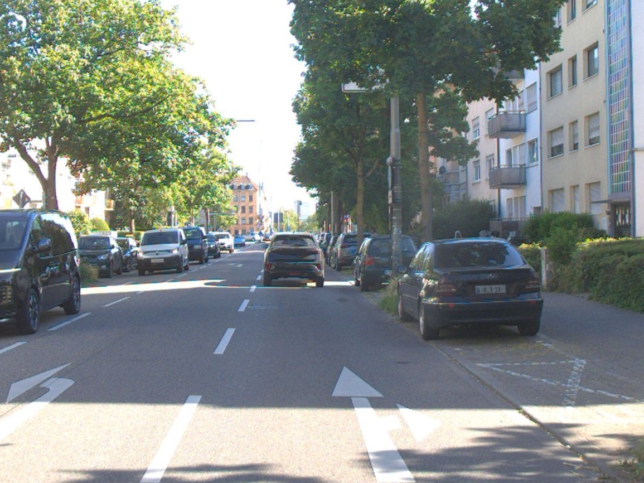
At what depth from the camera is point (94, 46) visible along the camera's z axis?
31630mm

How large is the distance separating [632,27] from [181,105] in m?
16.9

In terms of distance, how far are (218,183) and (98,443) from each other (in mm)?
72962

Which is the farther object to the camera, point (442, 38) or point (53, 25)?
point (53, 25)

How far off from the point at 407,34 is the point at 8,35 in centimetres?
1967

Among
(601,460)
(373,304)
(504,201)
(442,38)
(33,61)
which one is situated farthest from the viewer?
(504,201)

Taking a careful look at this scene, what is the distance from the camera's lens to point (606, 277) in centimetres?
1814

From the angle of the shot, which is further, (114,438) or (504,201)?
(504,201)

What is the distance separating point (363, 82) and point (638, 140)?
1806 cm

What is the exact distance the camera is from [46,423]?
7192mm

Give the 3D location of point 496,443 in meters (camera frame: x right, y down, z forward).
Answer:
(1.28, 1.41, 6.65)

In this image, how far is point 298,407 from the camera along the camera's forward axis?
8020 millimetres

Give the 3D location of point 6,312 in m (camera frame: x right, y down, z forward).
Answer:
(-4.84, 1.03, 13.78)

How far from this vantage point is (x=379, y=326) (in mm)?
14828

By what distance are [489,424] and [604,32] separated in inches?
1272

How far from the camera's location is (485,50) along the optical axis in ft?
62.0

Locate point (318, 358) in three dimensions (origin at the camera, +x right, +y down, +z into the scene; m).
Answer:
(-0.05, 1.36, 11.06)

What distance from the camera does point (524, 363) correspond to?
10.6 meters

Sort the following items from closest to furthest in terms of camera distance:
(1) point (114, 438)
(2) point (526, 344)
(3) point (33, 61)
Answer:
1. (1) point (114, 438)
2. (2) point (526, 344)
3. (3) point (33, 61)

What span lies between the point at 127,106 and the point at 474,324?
1935 cm

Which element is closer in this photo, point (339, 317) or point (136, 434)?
point (136, 434)

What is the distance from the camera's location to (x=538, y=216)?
1708 inches

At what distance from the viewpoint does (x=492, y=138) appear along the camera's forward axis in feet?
187
